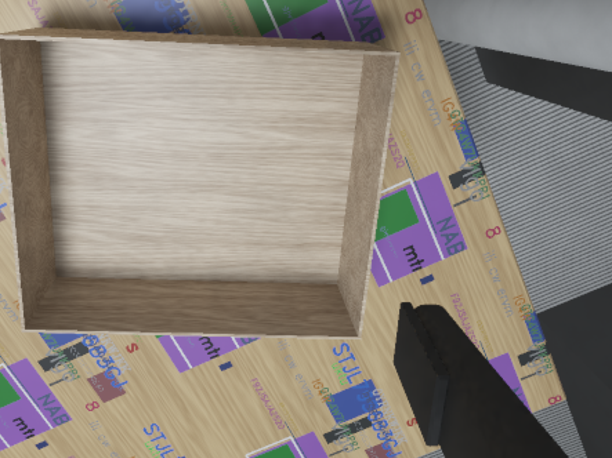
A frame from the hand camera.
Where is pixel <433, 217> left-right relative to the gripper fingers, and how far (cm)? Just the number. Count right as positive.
14.9
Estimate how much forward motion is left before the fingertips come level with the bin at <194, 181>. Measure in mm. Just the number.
257
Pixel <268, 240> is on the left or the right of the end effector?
right
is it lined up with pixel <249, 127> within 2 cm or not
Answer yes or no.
no
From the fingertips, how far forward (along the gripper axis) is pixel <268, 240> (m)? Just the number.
0.257
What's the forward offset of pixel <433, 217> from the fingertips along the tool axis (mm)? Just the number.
264
